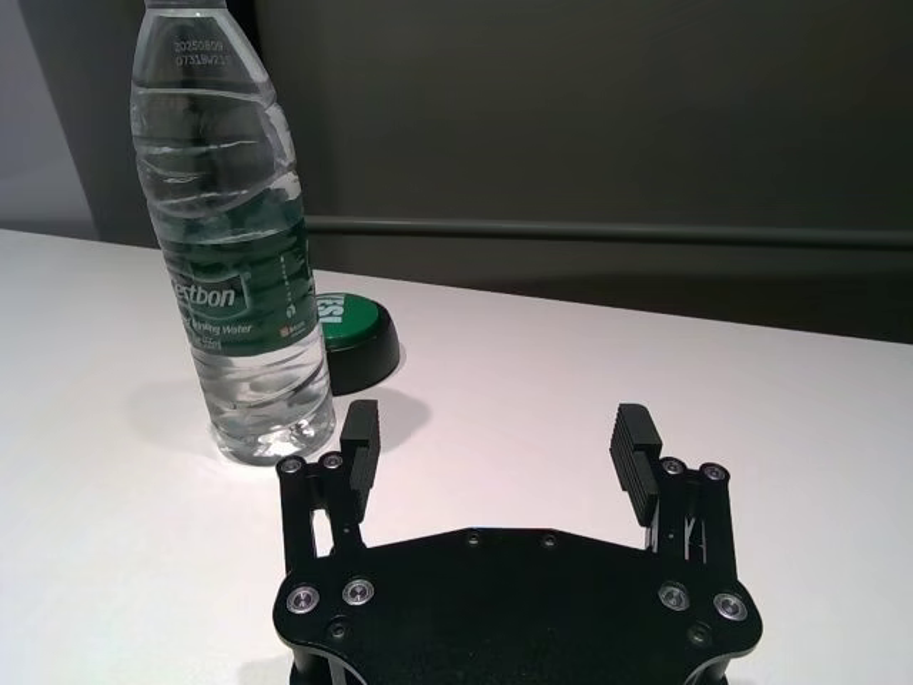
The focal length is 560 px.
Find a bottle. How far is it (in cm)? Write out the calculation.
Position in the image: (220, 181)
Opposite edges: (159, 241), (302, 214)
Size in the image = √((302 - 159)² + (241 - 214)²) = 146 px
Actual size ≈ 5.7 cm
Distance = focal length · actual size / size in the image = 560 · 5.7 / 146 = 21.9 cm
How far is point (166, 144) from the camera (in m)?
0.201
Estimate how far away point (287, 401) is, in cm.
26.8
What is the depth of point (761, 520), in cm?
25.0
